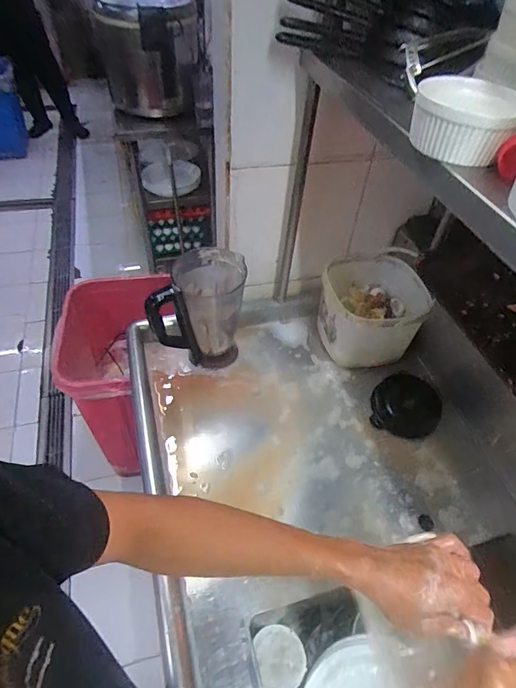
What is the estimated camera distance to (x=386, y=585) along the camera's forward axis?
42.1 centimetres

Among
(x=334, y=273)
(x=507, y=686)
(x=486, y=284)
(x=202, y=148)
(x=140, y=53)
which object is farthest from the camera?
(x=202, y=148)

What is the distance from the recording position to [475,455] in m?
0.883

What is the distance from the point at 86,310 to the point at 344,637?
1.157m

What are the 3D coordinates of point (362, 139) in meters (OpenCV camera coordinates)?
(0.191, -0.375, 0.796)

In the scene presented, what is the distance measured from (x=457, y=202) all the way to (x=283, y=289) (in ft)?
1.397

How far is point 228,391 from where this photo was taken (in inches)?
37.39

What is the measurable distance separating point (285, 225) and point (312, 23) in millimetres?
400

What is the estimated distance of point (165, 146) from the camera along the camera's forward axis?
71.95 inches

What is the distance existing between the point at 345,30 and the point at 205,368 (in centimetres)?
66.8

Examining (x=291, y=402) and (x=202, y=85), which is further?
(x=202, y=85)

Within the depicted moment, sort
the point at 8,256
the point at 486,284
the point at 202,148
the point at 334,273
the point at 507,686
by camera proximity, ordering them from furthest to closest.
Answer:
1. the point at 8,256
2. the point at 202,148
3. the point at 334,273
4. the point at 486,284
5. the point at 507,686

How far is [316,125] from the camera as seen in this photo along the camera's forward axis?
30.02 inches

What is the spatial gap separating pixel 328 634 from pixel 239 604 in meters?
0.207

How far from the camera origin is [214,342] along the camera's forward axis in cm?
93.4

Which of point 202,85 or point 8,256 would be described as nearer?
point 202,85

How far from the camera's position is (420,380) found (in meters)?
0.959

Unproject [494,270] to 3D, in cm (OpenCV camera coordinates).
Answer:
(48.1, -14.8, 87.9)

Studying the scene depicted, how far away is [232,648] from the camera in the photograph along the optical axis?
0.641 m

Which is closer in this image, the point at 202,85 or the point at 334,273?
the point at 334,273

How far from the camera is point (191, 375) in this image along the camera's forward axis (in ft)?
3.191

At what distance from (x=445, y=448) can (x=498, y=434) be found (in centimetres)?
10.4

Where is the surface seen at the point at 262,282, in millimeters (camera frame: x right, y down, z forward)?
(10, -152, 1063)
